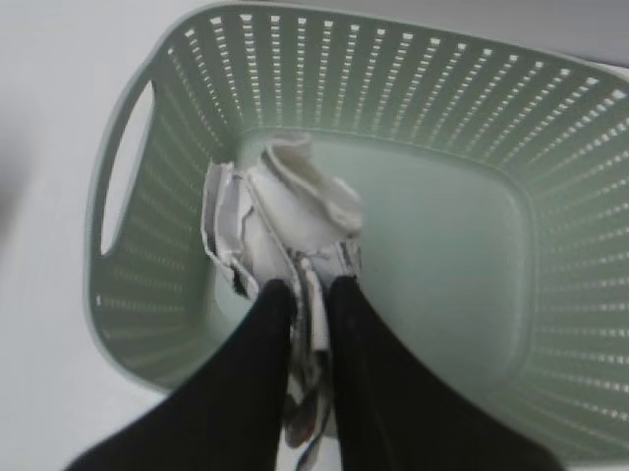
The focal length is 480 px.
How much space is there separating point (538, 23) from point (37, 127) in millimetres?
282

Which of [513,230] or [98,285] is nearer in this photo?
[98,285]

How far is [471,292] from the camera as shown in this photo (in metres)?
0.241

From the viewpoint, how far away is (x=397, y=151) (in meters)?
0.253

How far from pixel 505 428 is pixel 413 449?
1.5cm

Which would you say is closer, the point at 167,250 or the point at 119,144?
the point at 167,250

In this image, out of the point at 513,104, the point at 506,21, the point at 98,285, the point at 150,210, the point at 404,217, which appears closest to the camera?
the point at 98,285

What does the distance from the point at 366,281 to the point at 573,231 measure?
0.099 metres

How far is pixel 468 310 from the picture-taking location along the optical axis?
238mm

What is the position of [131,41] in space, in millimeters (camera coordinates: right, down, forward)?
(-100, -96, 264)

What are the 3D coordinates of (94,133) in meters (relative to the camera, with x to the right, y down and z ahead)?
(-0.113, -0.043, 0.247)

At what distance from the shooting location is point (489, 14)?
285mm

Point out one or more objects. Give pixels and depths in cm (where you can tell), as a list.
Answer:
- pale green woven basket [472,109]: 22.1 cm
- crumpled white printed waste paper [280,210]

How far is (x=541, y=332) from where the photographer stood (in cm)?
23.2

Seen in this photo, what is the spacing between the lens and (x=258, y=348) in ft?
0.281

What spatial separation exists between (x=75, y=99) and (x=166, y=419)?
0.758 feet

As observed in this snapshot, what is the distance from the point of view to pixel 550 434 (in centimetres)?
19.0

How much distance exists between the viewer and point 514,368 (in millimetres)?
233
